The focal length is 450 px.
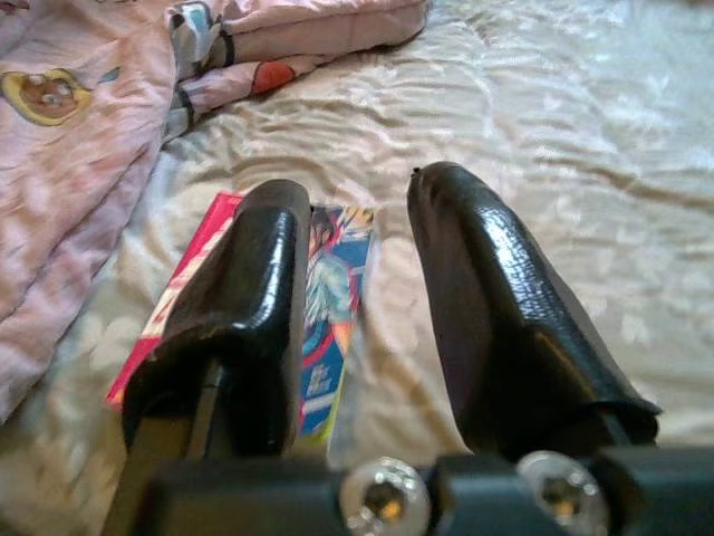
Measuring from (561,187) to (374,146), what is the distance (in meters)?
0.20

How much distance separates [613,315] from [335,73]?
438 mm

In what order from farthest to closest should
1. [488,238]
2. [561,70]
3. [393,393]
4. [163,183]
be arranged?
1. [561,70]
2. [163,183]
3. [393,393]
4. [488,238]

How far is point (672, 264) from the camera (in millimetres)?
398

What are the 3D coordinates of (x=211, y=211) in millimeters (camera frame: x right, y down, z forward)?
(-125, -44, 393)

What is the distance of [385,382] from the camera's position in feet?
1.00

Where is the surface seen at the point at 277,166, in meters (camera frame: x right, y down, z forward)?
(-0.078, -0.097, 0.457)

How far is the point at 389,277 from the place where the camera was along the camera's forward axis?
1.193 feet

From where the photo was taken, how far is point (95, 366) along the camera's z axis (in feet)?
0.99

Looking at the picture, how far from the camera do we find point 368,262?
0.37 meters

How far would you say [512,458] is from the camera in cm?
8.2

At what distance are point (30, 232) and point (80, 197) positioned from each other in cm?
4.2

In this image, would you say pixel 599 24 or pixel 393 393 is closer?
pixel 393 393

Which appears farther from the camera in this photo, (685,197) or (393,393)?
(685,197)

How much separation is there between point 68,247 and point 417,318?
260 mm

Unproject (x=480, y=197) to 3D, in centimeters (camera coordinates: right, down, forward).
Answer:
(2.1, -1.1, 7.6)

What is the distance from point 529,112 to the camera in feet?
1.84

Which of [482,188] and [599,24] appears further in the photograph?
[599,24]

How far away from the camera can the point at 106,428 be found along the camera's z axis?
283 mm

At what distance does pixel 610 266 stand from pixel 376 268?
0.21 m

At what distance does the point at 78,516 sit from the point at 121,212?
21.8cm

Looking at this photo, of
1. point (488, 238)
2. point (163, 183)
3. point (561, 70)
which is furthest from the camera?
point (561, 70)

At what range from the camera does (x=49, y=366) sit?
0.29m
